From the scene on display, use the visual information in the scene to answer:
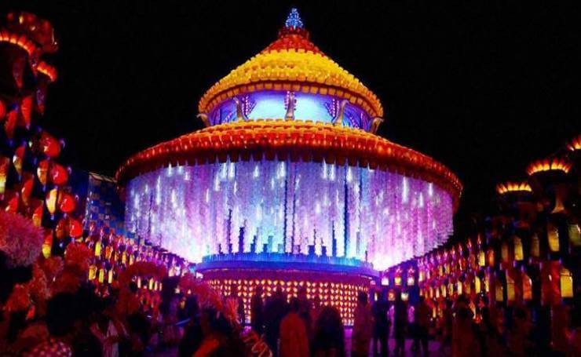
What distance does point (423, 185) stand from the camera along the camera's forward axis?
13.6m

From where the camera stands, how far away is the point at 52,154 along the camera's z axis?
12.1m

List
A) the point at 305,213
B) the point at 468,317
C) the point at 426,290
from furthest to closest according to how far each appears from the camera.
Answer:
1. the point at 426,290
2. the point at 305,213
3. the point at 468,317

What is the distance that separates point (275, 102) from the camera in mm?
15664

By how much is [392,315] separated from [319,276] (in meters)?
5.24

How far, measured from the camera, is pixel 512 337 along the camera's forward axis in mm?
11273

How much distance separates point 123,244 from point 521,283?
14359 mm

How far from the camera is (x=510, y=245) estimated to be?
1448cm

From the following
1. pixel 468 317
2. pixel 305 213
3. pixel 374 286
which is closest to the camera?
pixel 468 317

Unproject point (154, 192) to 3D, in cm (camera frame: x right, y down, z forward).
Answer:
(-320, 33, 1395)

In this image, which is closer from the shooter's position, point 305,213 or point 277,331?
point 277,331

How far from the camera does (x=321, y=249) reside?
535 inches

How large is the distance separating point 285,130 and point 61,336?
8471 millimetres

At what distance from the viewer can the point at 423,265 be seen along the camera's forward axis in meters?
25.1

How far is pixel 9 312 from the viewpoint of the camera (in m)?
7.39

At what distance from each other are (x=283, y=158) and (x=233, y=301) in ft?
17.8

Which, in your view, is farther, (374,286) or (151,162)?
(374,286)

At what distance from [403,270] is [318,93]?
12541mm

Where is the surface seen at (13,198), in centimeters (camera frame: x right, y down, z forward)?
(-458, 32, 983)

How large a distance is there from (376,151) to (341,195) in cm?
119

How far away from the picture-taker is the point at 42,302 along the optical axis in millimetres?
7023

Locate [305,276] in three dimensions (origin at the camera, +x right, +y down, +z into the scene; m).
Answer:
(0.35, 2.35, 14.20)

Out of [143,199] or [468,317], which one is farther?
[143,199]
